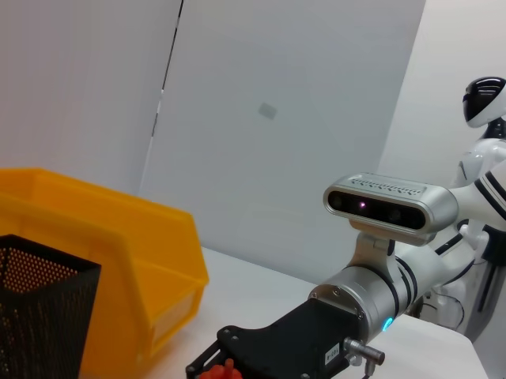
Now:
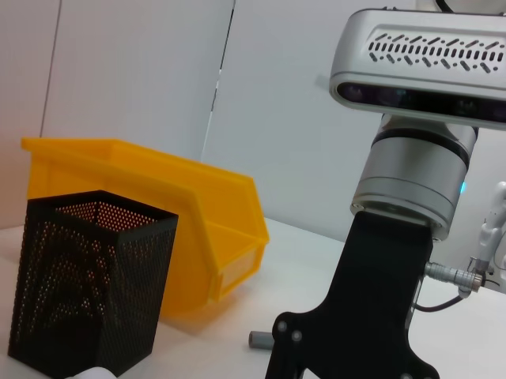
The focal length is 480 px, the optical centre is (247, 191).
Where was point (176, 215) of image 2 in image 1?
[99, 266]
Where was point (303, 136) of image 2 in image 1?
[247, 166]
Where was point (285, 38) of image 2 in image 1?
[229, 65]
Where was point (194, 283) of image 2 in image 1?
[122, 338]
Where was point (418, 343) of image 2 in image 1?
out of view
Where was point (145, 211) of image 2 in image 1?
[64, 260]
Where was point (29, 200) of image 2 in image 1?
out of view
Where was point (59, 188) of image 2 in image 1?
out of view
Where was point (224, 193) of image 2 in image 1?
[161, 231]
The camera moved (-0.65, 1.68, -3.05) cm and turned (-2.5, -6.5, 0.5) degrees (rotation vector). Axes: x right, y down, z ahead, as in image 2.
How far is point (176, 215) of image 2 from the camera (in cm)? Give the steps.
Match in image 1: (99, 266)
Lens distortion: small
Without the rotation = (99, 266) rotated by (2.5, 6.5, -0.5) degrees = (158, 244)
Disparity in y = 244 − 215 = 29 px
Pixels from centre = 244 − 191 = 53 px
Depth = (focal length × move down − pixels from centre × move ahead) / disparity = (480 × 1.68 − 53 × (-3.05)) / 29 = (806.4 − (-161.65)) / 29 = 968.05 / 29 = 33.4 cm
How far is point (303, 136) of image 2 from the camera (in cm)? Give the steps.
Match in image 1: (247, 166)
Lens distortion: small
Without the rotation = (247, 166) rotated by (2.5, 6.5, -0.5) degrees = (301, 144)
Disparity in y = 144 − 136 = 8 px, too small to triangulate
Estimated depth ≈ 84.7 cm
